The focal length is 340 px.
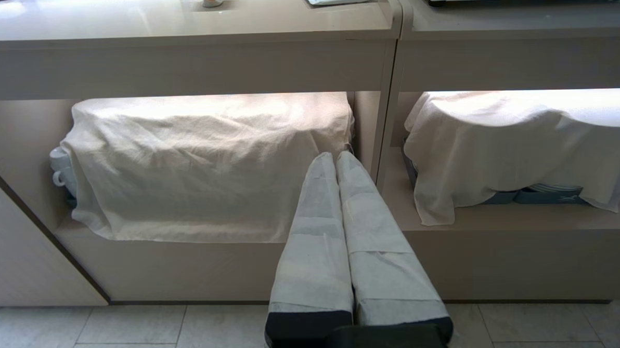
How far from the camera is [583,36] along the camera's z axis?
51.5 cm

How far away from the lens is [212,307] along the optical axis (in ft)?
3.723

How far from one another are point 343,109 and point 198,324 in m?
0.832

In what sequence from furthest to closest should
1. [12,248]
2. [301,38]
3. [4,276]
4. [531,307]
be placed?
1. [531,307]
2. [4,276]
3. [12,248]
4. [301,38]

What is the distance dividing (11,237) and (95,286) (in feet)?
0.928

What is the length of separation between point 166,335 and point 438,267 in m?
0.881

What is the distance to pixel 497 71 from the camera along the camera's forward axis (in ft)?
1.831

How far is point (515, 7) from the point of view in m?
0.570

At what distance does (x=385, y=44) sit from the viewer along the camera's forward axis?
21.02 inches

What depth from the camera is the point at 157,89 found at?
58.3 cm

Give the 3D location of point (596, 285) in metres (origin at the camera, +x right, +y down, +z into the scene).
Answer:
(0.891, 0.347, 1.037)

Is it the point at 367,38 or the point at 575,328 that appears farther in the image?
the point at 575,328

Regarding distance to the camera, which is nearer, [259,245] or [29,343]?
[259,245]

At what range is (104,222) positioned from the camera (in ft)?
2.879

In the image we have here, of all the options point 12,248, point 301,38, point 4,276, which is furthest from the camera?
point 4,276

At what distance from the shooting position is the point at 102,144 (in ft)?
2.797

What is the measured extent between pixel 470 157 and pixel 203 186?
26.07 inches

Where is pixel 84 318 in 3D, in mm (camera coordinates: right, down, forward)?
(-760, 489, 1111)

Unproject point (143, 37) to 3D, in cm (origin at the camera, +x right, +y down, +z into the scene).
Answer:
(-25.5, -21.1, 51.9)

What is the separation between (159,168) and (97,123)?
8.22 inches

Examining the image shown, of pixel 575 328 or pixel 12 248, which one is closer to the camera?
pixel 12 248

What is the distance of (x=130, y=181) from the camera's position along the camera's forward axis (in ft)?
2.838

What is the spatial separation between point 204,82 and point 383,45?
0.301m
